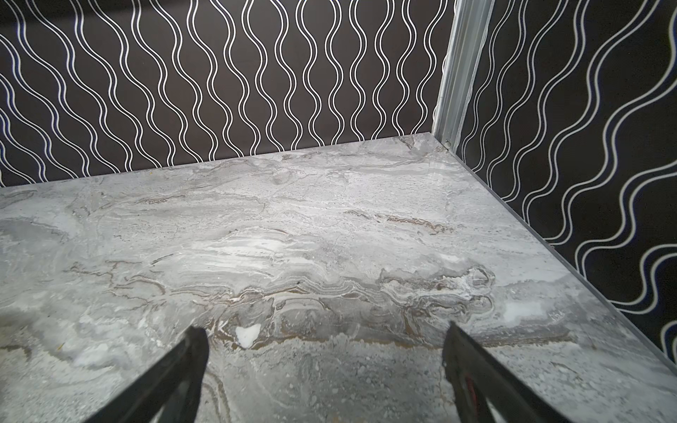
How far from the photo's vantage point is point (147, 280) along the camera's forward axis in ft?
0.811

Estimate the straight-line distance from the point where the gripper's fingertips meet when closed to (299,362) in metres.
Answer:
0.107

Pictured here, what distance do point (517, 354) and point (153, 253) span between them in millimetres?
358

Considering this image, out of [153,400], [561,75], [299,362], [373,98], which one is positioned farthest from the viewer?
[373,98]

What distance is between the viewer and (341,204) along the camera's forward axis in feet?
1.013

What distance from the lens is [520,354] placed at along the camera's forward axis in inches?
6.71

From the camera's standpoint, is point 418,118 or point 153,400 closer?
point 153,400

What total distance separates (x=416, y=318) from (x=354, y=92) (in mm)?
358

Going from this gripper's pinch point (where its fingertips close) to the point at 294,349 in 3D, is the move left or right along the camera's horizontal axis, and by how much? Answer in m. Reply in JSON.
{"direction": "left", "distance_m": 0.026}

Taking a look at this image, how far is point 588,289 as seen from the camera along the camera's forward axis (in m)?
0.199

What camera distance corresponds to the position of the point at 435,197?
302mm

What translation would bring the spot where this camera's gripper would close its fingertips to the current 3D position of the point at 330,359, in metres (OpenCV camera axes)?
(0.003, 0.059, 0.085)

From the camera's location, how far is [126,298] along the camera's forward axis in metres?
0.234

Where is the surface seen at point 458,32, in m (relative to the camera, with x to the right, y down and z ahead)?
(0.208, -0.259, 0.376)

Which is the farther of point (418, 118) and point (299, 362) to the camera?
point (418, 118)

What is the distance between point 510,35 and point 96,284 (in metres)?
0.571

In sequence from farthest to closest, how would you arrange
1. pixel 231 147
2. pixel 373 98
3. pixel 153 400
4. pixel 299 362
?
pixel 231 147 → pixel 373 98 → pixel 299 362 → pixel 153 400

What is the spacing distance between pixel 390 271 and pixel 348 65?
1.080 ft

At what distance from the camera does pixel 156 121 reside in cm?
42.3

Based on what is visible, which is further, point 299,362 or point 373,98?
point 373,98

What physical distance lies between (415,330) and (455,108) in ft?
1.281

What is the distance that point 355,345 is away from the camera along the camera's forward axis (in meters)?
0.185

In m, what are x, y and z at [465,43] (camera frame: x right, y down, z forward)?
(0.220, -0.245, 0.379)

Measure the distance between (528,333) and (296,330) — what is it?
0.180m

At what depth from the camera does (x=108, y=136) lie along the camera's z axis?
0.432 m

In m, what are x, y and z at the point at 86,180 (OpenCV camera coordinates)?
(-0.426, -0.043, 0.416)

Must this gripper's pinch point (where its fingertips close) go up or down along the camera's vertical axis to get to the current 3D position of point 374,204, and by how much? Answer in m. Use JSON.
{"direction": "up", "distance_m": 0.052}
